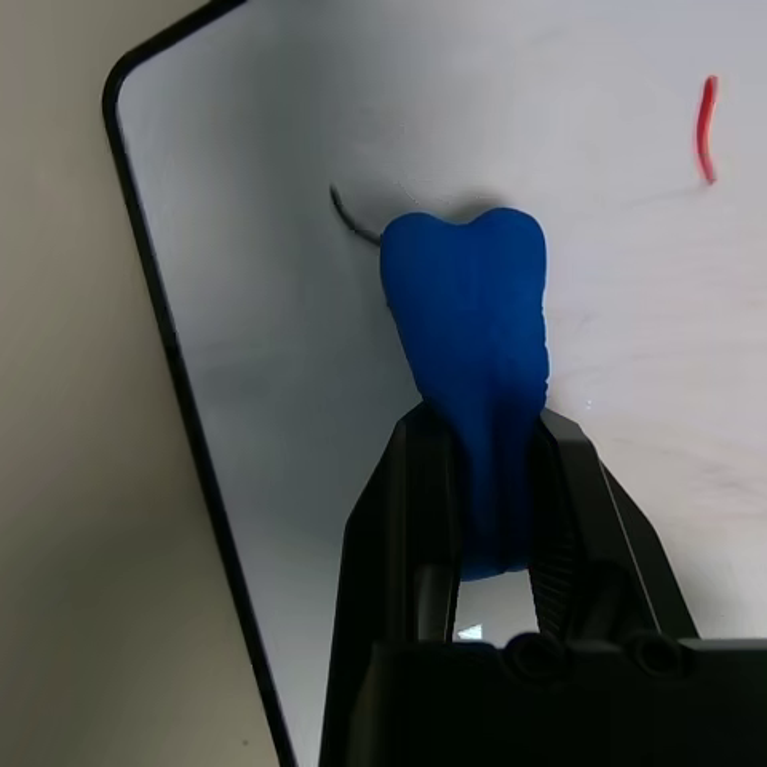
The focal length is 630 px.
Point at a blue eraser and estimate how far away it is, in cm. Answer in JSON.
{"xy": [462, 283], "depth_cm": 11.8}
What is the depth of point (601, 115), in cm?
14.8
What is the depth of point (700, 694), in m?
0.06
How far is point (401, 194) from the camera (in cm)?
15.9
